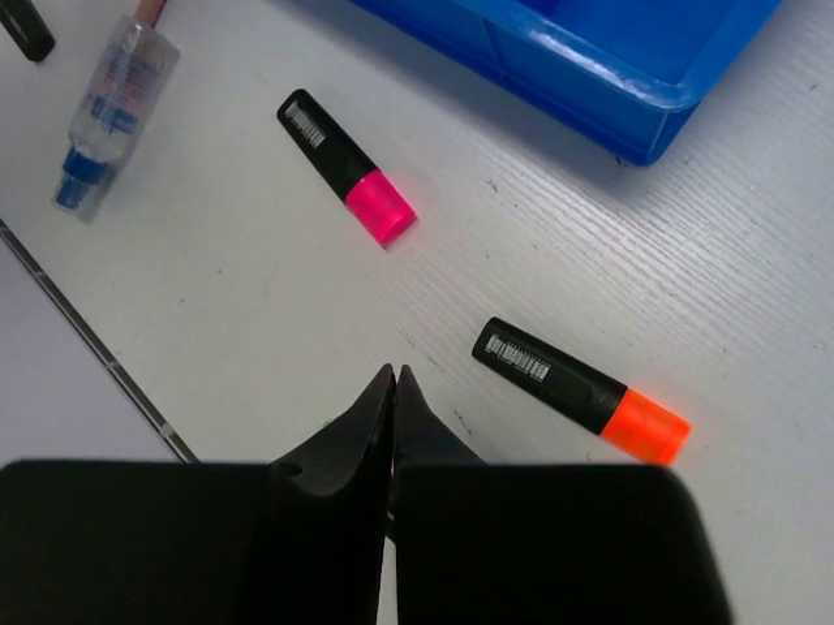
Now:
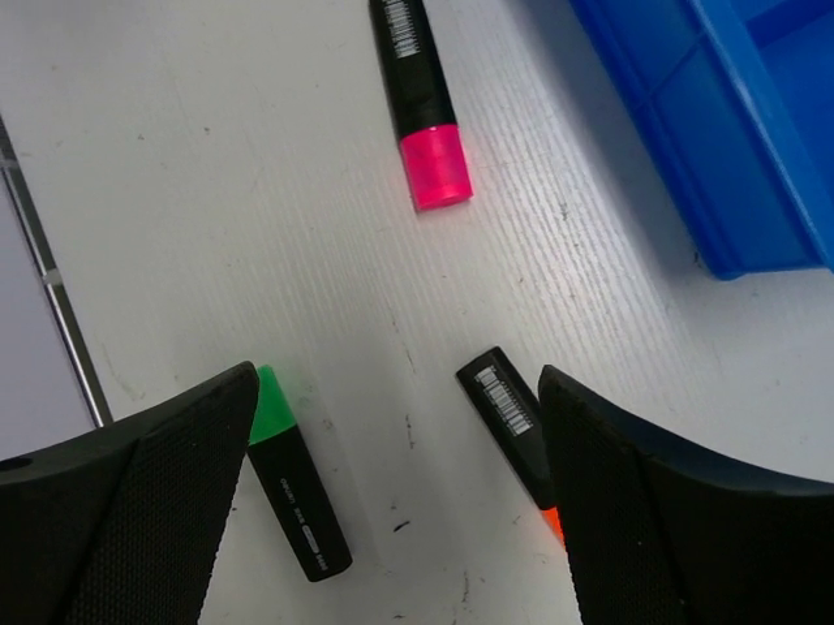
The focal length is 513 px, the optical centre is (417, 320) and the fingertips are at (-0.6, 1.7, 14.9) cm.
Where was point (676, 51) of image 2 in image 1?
[481, 29]
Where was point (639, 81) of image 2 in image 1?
[488, 60]
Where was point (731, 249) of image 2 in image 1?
[632, 139]
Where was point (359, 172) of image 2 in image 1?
[330, 242]
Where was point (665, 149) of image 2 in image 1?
[539, 95]
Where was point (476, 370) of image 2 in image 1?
[484, 344]
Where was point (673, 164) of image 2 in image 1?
[552, 103]
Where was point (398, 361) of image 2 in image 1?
[426, 369]
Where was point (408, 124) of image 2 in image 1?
[344, 188]
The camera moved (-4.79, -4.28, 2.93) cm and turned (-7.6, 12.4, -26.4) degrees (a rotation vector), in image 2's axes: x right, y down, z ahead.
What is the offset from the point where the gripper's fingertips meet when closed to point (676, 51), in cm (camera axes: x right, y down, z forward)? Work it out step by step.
Same point in image 1: (481, 29)
Lens distortion: small
With the camera's turn undone = (481, 29) rotated by (7.6, -12.4, 26.4) degrees = (519, -17)
Shift in x = 519 - 676 = -157 px
Pixels from centre = 519 - 417 = 102 px
Depth = (focal length × move right - pixels from centre × move ahead) / shift = (513 × (-4.79) - 102 × 2.93) / (-157) = (-2457.27 - 298.86) / (-157) = -2756.13 / (-157) = 17.6 cm
Right of the camera ≈ 9.0 cm
Down from the camera ≈ -9.4 cm
From the fingertips = (right, down, depth) - fingertips = (9.0, -9.4, 17.6) - (-0.6, 1.7, 14.9) = (9.6, -11.1, 2.7) cm
Is that point where the fingertips would close? no
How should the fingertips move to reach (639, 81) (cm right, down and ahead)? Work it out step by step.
Same point in image 1: (488, 60)
Lens distortion: small
With the camera's turn undone = (488, 60) rotated by (7.6, -12.4, 26.4) degrees = (510, 18)
Shift in x = 510 - 639 = -129 px
Pixels from centre = 510 - 417 = 93 px
Depth = (focal length × move right - pixels from centre × move ahead) / shift = (513 × (-4.79) - 93 × 2.93) / (-129) = (-2457.27 - 272.49) / (-129) = -2729.76 / (-129) = 21.2 cm
Right of the camera ≈ 9.3 cm
Down from the camera ≈ -10.0 cm
From the fingertips = (right, down, depth) - fingertips = (9.3, -10.0, 21.2) - (-0.6, 1.7, 14.9) = (9.9, -11.7, 6.3) cm
Is that point where the fingertips would close? no
